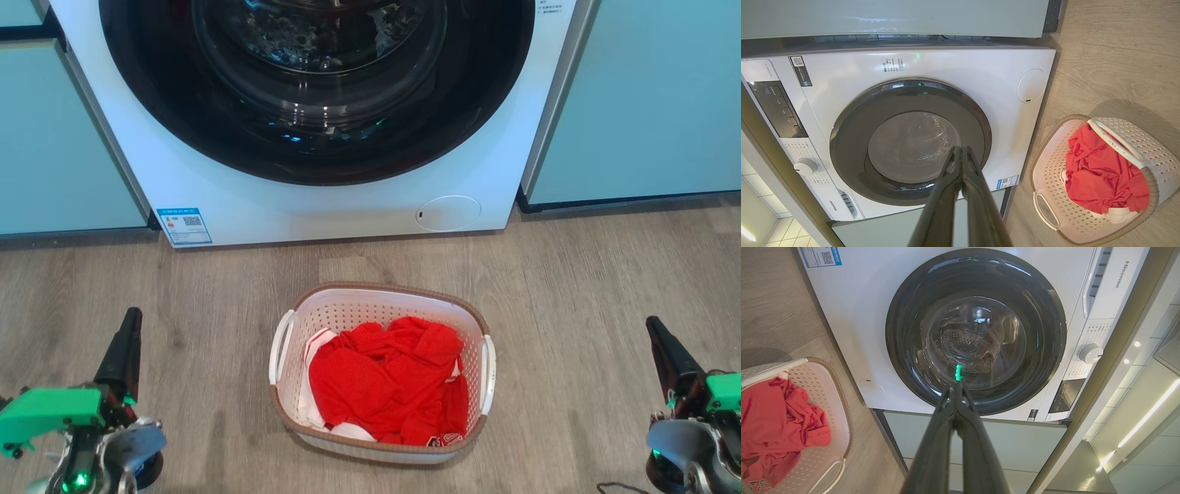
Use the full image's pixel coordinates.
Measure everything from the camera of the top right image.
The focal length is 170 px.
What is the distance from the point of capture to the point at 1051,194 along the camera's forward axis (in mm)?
487

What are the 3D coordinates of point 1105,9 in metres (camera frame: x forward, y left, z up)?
(0.392, -0.363, 0.278)

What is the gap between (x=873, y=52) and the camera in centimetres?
39.4

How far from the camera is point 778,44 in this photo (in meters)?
0.374

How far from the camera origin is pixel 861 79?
0.409m

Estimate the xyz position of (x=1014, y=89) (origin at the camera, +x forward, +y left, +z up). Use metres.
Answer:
(0.540, -0.179, 0.104)

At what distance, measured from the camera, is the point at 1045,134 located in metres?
0.639

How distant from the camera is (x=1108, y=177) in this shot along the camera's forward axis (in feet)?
1.198

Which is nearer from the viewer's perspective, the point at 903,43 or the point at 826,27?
the point at 826,27

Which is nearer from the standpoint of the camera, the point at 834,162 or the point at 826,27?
the point at 826,27

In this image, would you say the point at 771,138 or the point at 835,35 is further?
the point at 771,138

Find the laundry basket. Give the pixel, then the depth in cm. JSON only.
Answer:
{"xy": [1135, 137], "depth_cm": 29.9}

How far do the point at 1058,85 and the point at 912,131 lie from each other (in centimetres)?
50.3

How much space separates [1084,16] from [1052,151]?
1.259 feet

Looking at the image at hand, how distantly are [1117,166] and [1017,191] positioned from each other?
23.38 inches

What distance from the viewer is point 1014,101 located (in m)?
0.561

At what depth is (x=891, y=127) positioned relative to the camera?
1.645 feet

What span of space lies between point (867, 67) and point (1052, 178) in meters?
0.598
